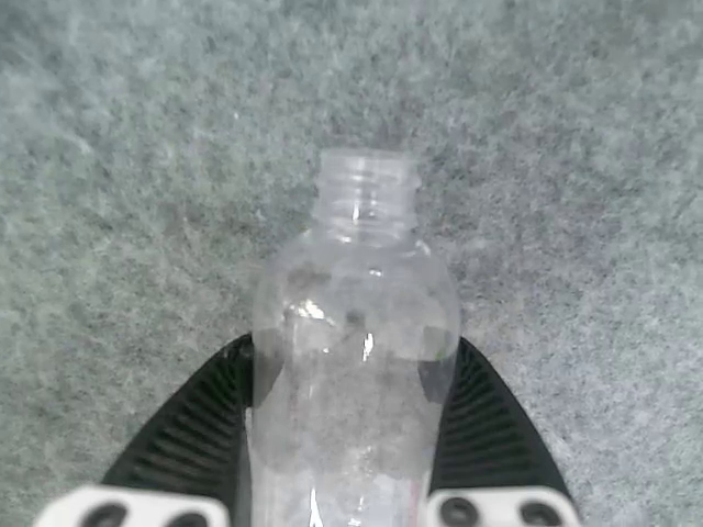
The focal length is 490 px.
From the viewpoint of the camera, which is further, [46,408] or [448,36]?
[46,408]

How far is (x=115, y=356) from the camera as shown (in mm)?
133

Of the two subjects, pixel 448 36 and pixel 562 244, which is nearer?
pixel 448 36

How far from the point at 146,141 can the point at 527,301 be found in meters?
0.108

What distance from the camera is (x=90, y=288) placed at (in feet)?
0.412

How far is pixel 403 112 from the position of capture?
119mm

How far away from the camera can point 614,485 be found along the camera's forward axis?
168mm

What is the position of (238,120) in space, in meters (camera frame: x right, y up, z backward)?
(-0.028, 0.034, -0.115)

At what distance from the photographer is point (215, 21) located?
10.8cm

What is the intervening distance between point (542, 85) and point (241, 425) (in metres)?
0.103

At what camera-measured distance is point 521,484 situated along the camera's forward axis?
0.266ft

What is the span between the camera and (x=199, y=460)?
85 mm

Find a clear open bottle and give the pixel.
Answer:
(358, 275)

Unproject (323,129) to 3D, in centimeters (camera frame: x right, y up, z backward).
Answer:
(-0.9, 3.2, -11.8)

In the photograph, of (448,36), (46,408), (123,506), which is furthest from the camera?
(46,408)

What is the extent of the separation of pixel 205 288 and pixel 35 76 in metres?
0.060

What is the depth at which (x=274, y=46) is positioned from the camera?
11.1 cm

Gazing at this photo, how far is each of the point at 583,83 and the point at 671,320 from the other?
7.7 centimetres
